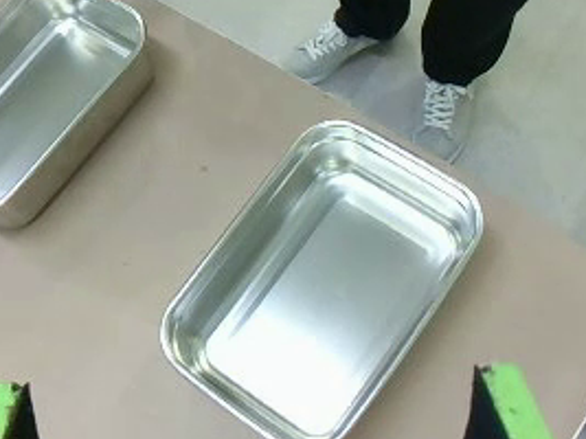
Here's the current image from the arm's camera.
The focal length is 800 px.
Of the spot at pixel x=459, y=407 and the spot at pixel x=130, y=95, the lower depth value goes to the spot at pixel x=459, y=407.
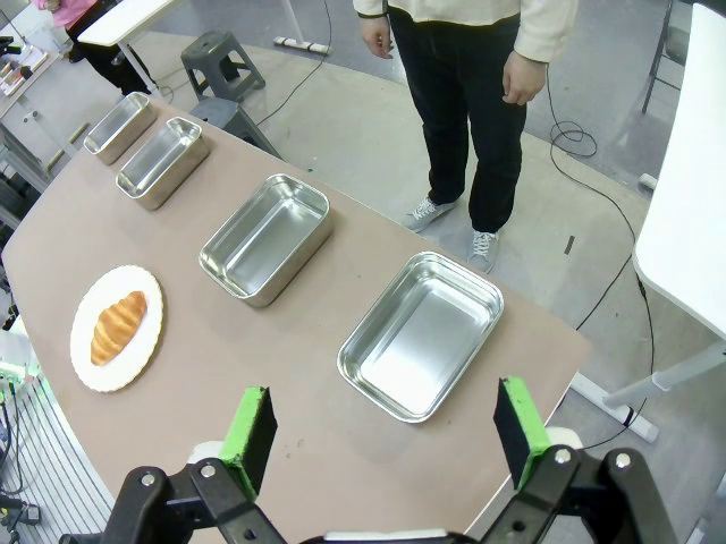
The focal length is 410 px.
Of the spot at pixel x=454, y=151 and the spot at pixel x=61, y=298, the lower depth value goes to the spot at pixel x=61, y=298.
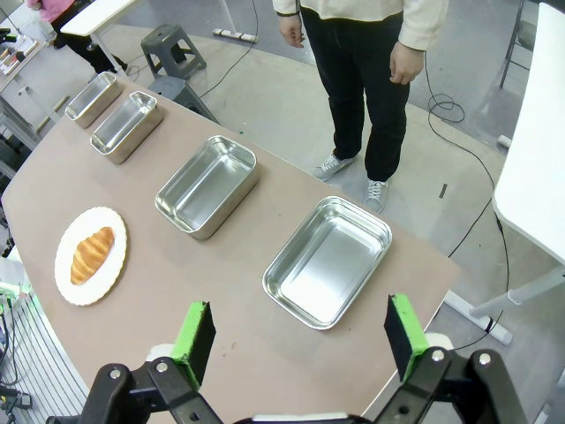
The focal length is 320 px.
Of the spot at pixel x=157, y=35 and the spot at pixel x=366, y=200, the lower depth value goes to the spot at pixel x=366, y=200.
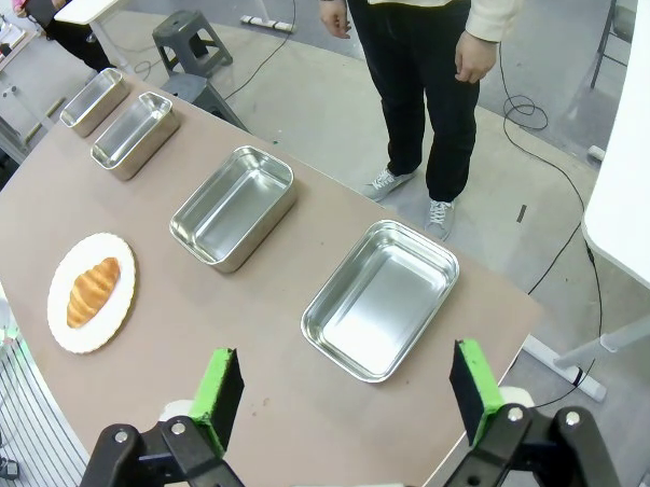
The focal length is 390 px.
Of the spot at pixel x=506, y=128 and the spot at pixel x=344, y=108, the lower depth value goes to the spot at pixel x=506, y=128.
